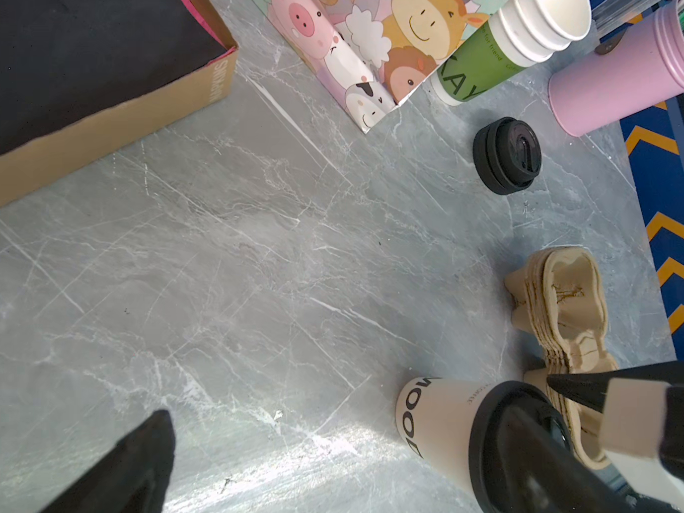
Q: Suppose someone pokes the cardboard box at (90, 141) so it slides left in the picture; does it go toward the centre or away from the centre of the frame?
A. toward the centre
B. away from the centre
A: B
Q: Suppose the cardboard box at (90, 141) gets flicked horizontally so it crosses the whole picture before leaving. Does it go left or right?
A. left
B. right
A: B
